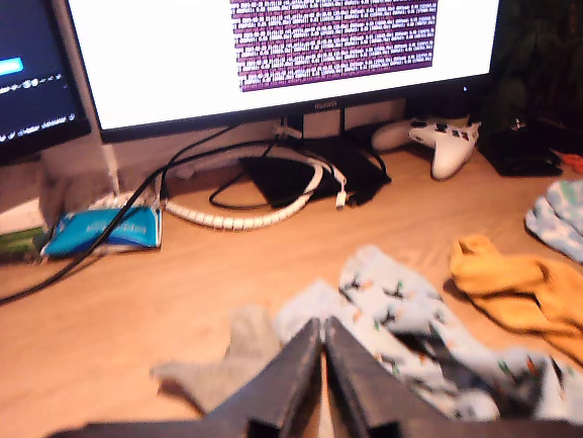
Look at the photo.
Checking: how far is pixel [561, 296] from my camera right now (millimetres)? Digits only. 395
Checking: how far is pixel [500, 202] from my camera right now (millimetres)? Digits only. 595
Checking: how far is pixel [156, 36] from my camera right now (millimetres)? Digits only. 485
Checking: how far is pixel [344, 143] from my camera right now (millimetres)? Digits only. 748
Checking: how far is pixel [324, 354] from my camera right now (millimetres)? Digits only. 117
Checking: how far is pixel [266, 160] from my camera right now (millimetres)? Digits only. 694
